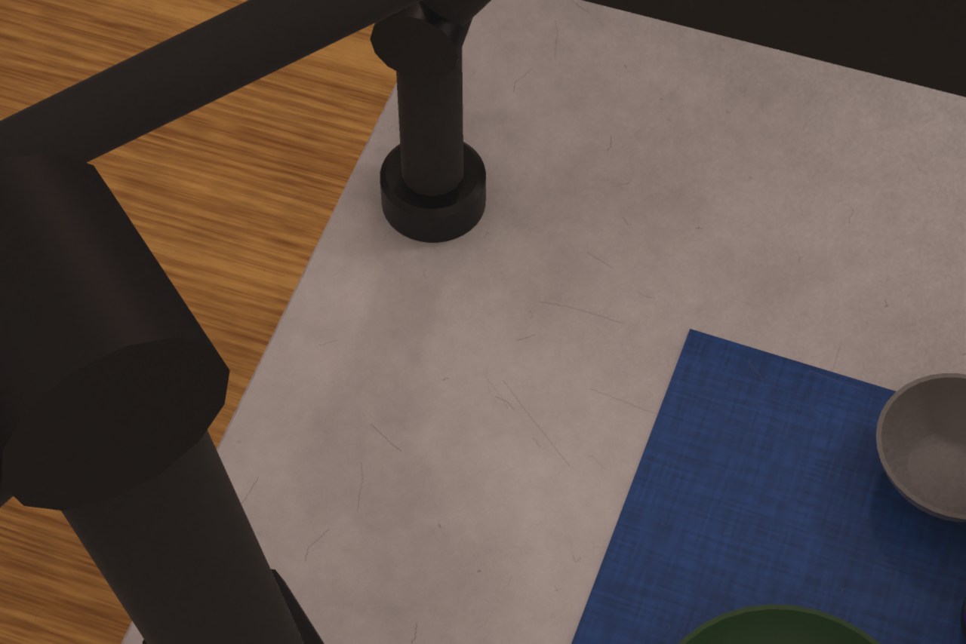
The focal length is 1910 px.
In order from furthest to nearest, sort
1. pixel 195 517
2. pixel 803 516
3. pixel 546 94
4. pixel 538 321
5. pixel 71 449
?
pixel 546 94
pixel 538 321
pixel 803 516
pixel 195 517
pixel 71 449

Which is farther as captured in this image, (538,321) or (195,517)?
(538,321)

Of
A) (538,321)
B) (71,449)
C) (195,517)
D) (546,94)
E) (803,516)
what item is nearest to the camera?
(71,449)

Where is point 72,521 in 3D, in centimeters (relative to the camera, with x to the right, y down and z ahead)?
(-15.2, 7.4, 70.7)

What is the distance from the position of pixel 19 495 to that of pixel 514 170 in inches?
27.89

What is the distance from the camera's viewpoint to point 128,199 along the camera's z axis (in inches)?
83.63

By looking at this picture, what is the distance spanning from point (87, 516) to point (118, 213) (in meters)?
0.122

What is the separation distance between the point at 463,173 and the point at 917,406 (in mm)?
320

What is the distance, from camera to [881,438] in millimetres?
1125

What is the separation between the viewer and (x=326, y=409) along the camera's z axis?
1173mm

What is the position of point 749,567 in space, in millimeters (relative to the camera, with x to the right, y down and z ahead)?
(155, 143, 1112)

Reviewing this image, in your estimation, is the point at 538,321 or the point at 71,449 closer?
the point at 71,449

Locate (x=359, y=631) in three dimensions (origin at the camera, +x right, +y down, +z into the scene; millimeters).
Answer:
(-70, 177, 1090)

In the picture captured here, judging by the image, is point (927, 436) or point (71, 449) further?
point (927, 436)

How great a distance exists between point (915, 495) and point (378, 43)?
41.2cm

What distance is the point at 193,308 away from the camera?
6.699 ft

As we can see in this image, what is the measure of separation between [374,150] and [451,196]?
92 mm

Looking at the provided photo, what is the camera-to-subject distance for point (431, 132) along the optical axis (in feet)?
3.835

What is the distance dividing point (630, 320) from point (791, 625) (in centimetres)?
23.8

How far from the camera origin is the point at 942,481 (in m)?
1.139

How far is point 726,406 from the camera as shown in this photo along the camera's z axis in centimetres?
117.3

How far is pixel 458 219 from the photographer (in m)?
1.225

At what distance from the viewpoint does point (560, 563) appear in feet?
3.656
